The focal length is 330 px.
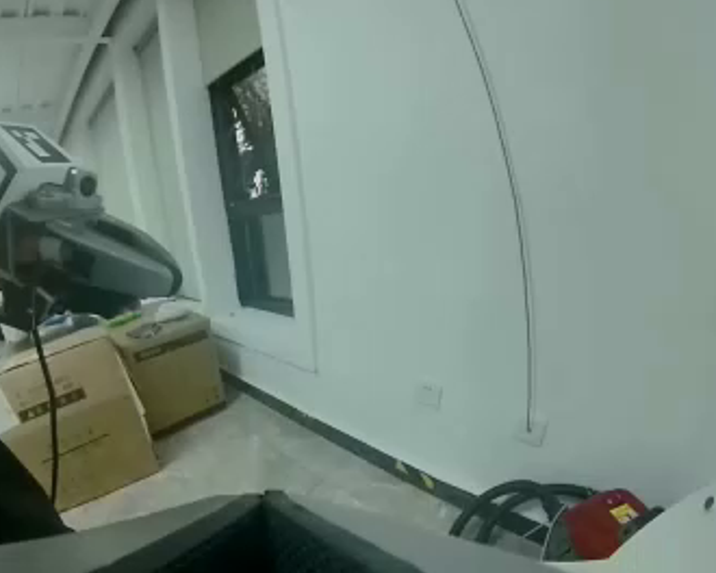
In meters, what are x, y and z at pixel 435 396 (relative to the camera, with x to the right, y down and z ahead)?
(0.266, 0.355, 1.080)

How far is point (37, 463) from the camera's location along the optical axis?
2.232ft

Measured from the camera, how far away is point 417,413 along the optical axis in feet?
3.702

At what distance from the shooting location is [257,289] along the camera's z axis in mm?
2041

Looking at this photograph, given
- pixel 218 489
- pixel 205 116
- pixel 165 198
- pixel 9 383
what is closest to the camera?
pixel 9 383

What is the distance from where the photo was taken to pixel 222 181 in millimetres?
1870

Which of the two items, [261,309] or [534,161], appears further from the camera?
[261,309]

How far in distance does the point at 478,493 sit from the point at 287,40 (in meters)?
1.750

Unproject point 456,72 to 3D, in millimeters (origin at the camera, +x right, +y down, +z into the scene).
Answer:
(285, -567, 844)

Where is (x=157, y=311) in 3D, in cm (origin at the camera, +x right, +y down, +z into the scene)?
(-107.6, 11.5, 155.1)

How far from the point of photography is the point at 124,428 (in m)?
0.955

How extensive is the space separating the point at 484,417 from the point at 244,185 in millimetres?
1714

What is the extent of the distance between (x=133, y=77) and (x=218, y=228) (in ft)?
5.311

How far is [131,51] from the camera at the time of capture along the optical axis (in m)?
1.970

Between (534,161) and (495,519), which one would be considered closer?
(534,161)

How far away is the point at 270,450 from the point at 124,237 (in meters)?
1.346

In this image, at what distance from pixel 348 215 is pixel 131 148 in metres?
2.153

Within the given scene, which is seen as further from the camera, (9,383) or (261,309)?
(261,309)

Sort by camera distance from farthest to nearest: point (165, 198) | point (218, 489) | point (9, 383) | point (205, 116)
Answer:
point (165, 198)
point (205, 116)
point (218, 489)
point (9, 383)

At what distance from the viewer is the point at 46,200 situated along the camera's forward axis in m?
0.173

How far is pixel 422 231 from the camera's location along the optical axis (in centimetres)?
100.7

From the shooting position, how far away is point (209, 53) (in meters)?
1.581

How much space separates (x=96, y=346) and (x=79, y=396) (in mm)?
194
